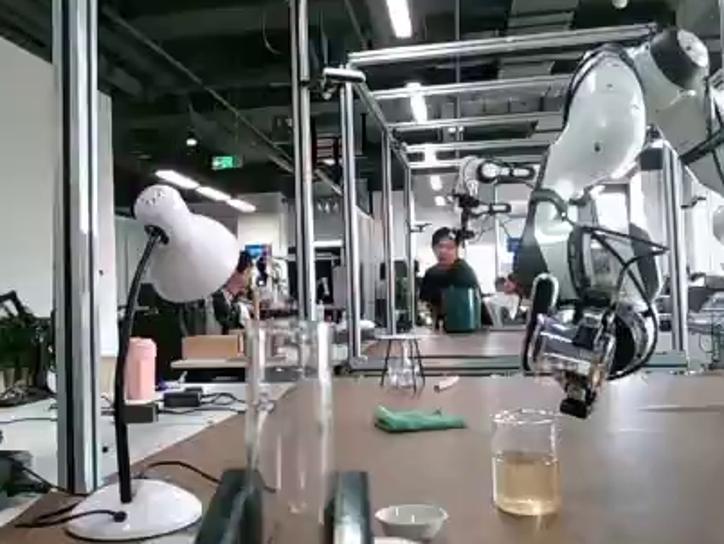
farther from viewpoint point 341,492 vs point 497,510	point 497,510
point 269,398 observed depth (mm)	140
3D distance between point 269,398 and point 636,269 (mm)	881
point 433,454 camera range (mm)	1014
